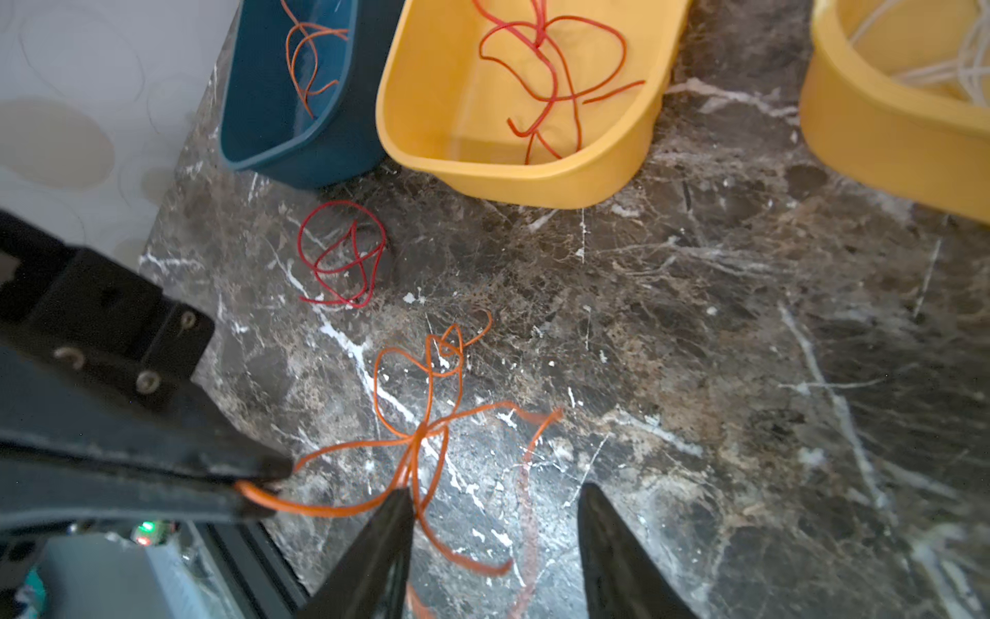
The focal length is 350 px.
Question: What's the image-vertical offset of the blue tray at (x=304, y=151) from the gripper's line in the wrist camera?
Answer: Up: 6.8 centimetres.

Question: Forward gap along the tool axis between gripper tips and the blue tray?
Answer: 21.5 centimetres.

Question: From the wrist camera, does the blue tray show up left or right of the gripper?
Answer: Left.

